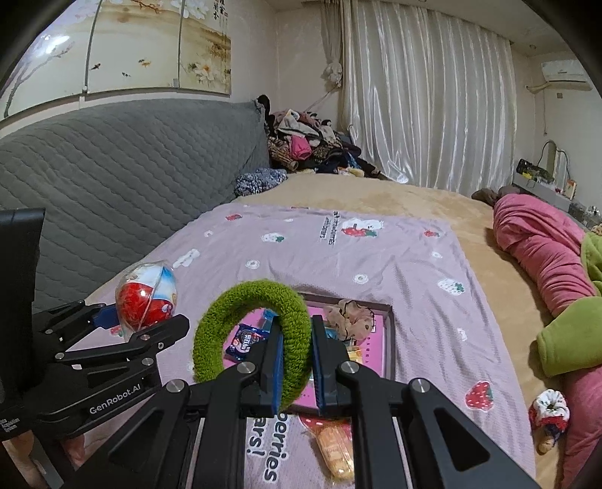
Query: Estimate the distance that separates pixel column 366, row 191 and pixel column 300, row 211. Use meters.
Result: About 0.507 meters, straight-line.
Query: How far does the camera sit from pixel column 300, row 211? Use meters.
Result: The depth is 0.891 meters.
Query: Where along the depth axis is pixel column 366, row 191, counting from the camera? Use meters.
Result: Maybe 1.190 meters.
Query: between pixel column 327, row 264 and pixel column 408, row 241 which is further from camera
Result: Pixel column 408, row 241 is more distant.
